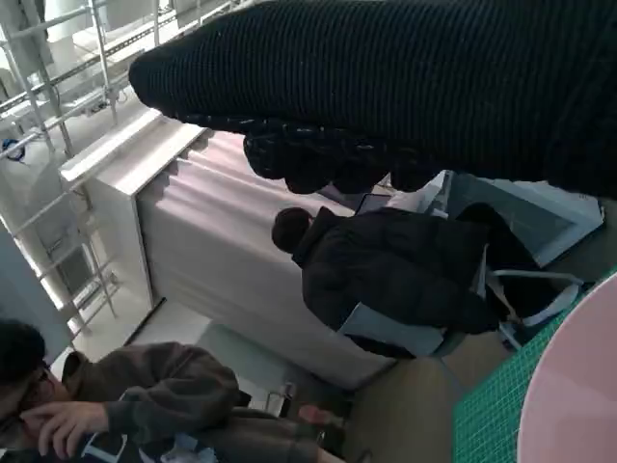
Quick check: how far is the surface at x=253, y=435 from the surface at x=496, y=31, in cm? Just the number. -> 94
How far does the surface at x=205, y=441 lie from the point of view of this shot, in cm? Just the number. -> 82
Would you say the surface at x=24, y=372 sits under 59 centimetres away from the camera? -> no
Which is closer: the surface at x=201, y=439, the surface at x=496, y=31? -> surface at x=496, y=31
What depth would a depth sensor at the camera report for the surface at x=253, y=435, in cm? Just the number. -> 85
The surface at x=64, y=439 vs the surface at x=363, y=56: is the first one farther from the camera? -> yes
